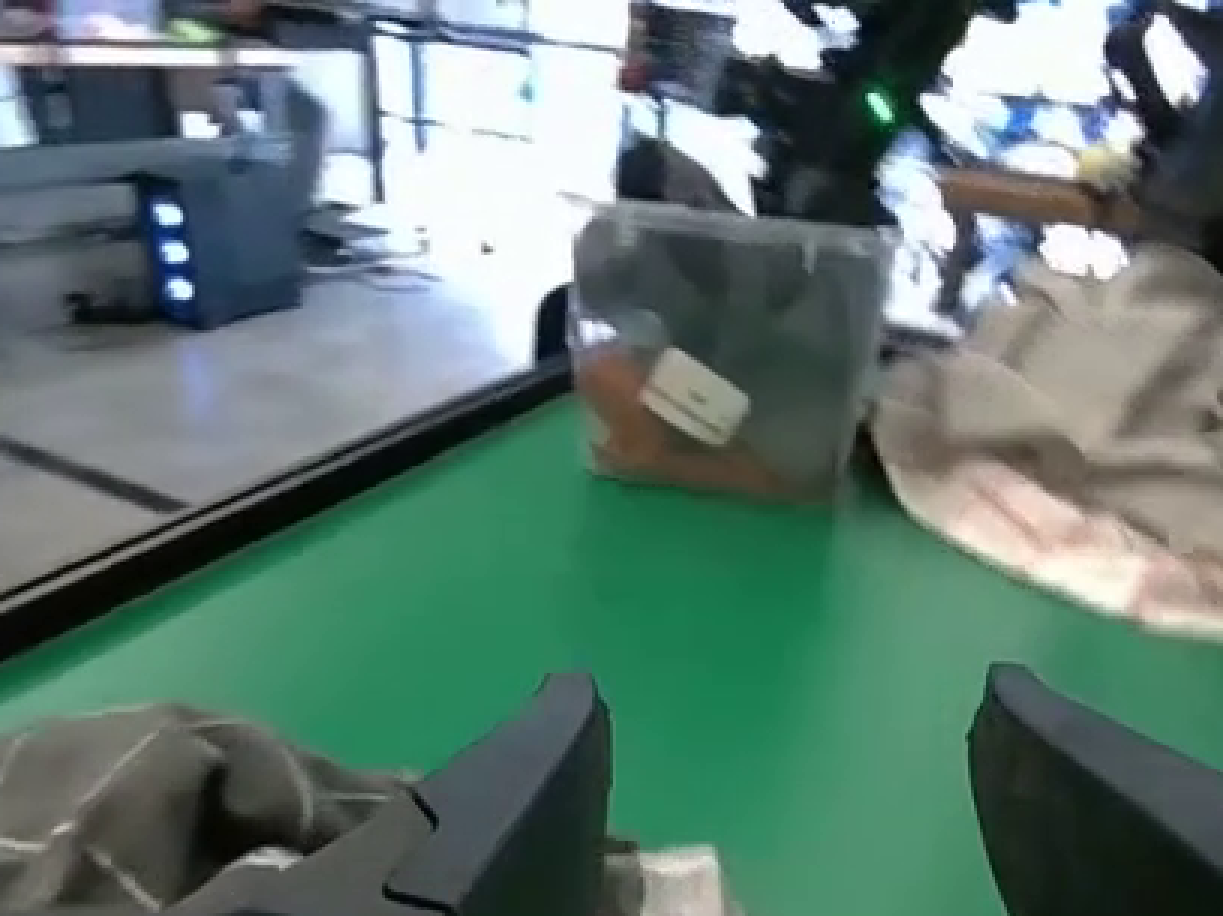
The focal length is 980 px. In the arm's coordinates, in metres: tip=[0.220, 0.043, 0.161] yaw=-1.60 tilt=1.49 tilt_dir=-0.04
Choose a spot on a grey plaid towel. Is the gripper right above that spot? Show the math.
Grey plaid towel: at (28, 812)
Spot straight below the gripper: below the image
Error right in the image ≈ -0.136 m
Error up in the image ≈ 0.060 m
Image right, in the arm's axes = (cos(yaw), sin(yaw)) = (cos(-1.60), sin(-1.60)) = (-0.029, -1.000)
Image up, in the arm's axes = (-sin(yaw), cos(yaw)) = (1.000, -0.029)
Move = error right × image right + error up × image up = -0.136 × (-0.029, -1.000) + 0.060 × (1.000, -0.029) = (0.064, 0.134) m
New position = tip + move = (0.220, 0.043) + (0.064, 0.134) = (0.284, 0.177) m
Length of the move = √(0.064² + 0.134²) = 0.148 m
Lined up (within 0.02 m)? 0.148 ≥ 0.02, so no
